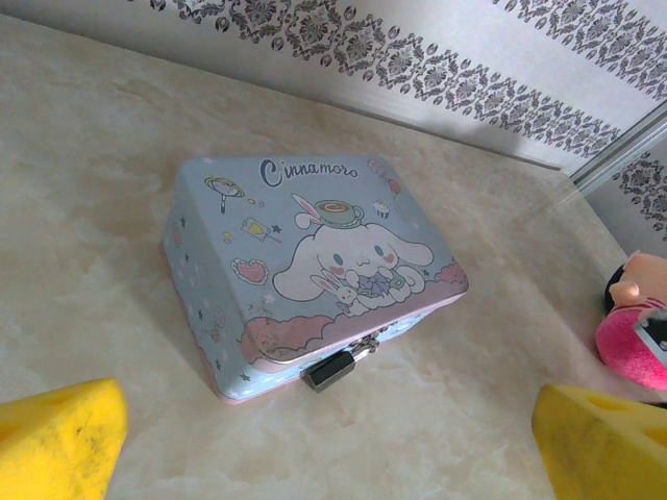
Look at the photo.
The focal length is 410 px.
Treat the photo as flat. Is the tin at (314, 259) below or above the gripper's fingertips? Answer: Above.
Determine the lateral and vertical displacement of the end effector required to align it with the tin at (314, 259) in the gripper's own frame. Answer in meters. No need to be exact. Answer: Left by 0.01m and down by 0.03m.
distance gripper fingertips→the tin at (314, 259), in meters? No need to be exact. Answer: About 0.14m.
